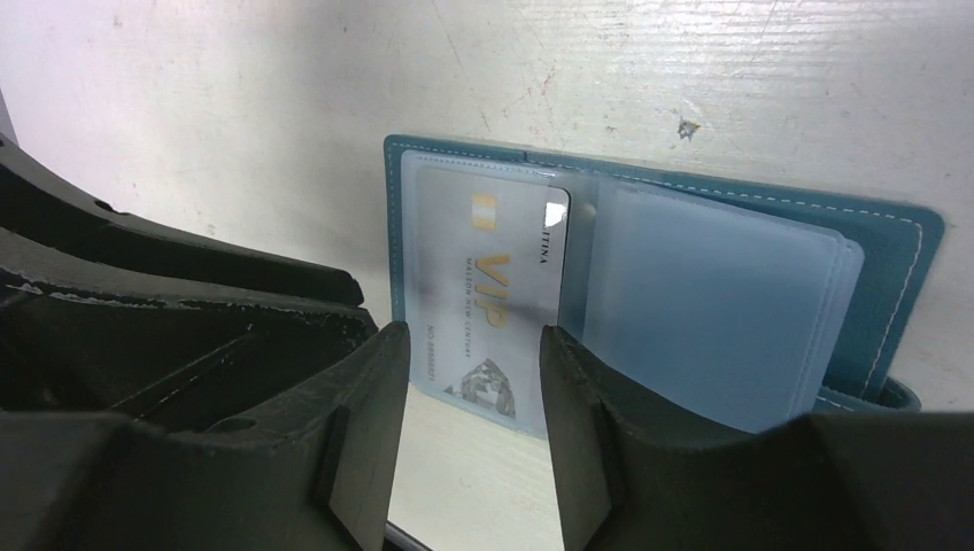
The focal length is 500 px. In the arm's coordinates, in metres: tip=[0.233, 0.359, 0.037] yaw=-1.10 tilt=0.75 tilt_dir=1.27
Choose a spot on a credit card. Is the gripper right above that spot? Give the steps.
Credit card: pixel (485, 220)
Where the gripper would land: (506, 312)
Error right in the image ≈ -0.008 m
Error up in the image ≈ 0.030 m
Image right, in the arm's axes = (cos(yaw), sin(yaw)) = (cos(-1.10), sin(-1.10)) = (0.454, -0.891)
Image up, in the arm's axes = (-sin(yaw), cos(yaw)) = (0.891, 0.454)
Move = error right × image right + error up × image up = -0.008 × (0.454, -0.891) + 0.030 × (0.891, 0.454) = (0.023, 0.021) m
Goal = tip + move = (0.233, 0.359) + (0.023, 0.021) = (0.256, 0.380) m
Length of the move = √(0.023² + 0.021²) = 0.031 m
Lined up (within 0.02 m)? 0.031 ≥ 0.02, so no
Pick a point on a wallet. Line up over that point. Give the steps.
Wallet: pixel (742, 284)
Where the gripper would land: (506, 312)
Error right in the image ≈ 0.067 m
Error up in the image ≈ 0.028 m
Image right, in the arm's axes = (cos(yaw), sin(yaw)) = (cos(-1.10), sin(-1.10)) = (0.454, -0.891)
Image up, in the arm's axes = (-sin(yaw), cos(yaw)) = (0.891, 0.454)
Move = error right × image right + error up × image up = 0.067 × (0.454, -0.891) + 0.028 × (0.891, 0.454) = (0.055, -0.047) m
Goal = tip + move = (0.233, 0.359) + (0.055, -0.047) = (0.288, 0.312) m
Length of the move = √(0.055² + (-0.047)²) = 0.072 m
Lined up before the move (within 0.02 m)? 0.072 ≥ 0.02, so no
